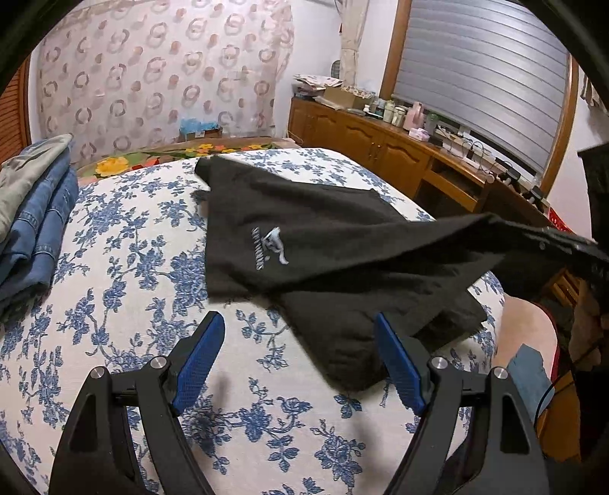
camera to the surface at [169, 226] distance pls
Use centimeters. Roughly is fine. 22 centimeters
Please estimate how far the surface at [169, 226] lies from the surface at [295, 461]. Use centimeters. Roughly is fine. 23 centimeters
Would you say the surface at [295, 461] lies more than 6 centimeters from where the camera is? yes
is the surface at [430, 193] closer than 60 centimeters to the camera no
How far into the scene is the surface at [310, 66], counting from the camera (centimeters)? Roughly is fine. 167 centimeters
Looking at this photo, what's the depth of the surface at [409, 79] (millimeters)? 1282 millimeters
